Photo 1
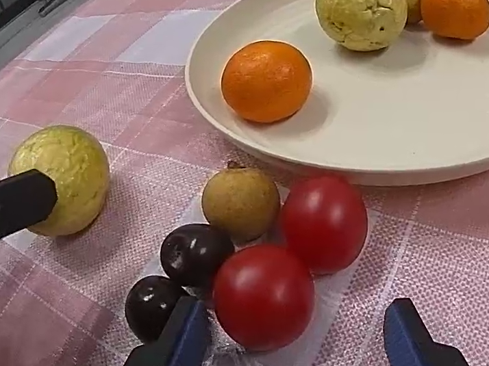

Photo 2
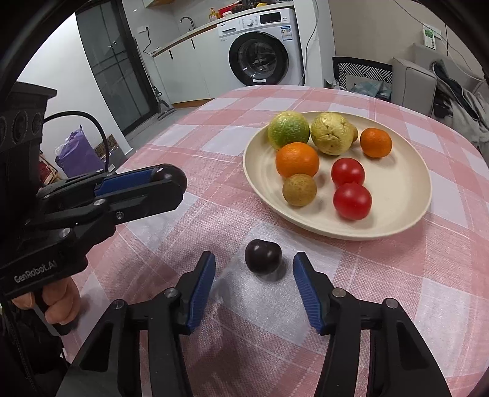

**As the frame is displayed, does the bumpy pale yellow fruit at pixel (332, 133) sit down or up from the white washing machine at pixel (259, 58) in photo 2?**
down

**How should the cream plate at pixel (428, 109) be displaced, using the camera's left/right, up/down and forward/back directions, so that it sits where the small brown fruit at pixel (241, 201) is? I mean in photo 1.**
left by 0.080 m, then down by 0.043 m, then back by 0.041 m

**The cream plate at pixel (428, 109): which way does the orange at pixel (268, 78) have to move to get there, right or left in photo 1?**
right

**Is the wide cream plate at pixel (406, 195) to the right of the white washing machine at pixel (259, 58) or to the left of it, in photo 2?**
right

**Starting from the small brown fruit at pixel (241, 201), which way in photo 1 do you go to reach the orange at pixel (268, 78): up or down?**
up

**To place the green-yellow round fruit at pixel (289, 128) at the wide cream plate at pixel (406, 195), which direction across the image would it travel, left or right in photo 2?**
right

